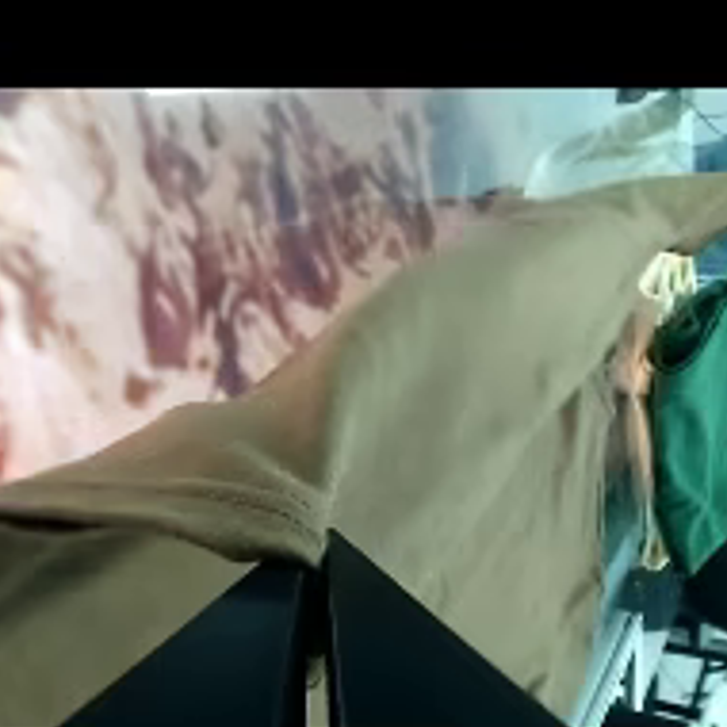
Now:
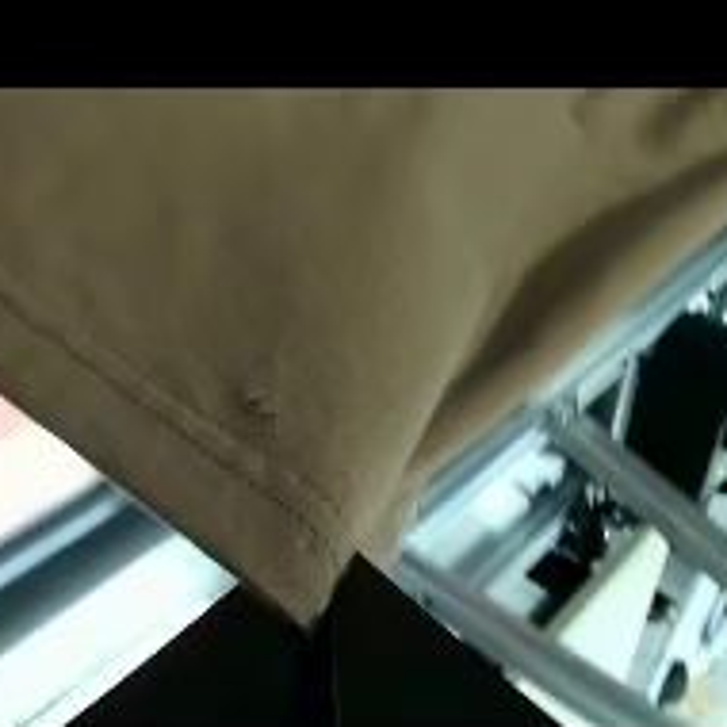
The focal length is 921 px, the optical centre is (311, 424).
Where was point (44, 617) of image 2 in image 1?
out of view
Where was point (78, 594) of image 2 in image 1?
out of view
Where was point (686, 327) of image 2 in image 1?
[614, 720]
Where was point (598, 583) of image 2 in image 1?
out of view
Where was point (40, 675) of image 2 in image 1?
out of view
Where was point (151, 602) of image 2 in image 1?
out of view
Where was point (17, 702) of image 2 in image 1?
out of view
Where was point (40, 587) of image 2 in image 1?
out of view
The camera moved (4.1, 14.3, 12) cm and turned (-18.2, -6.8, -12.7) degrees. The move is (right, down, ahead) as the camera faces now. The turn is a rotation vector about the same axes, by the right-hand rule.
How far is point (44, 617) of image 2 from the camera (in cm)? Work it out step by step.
Match in image 1: out of view, so can't triangulate
Estimated depth ≈ 34.8 cm
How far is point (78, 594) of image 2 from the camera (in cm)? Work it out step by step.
Match in image 1: out of view, so can't triangulate
Estimated depth ≈ 35.8 cm
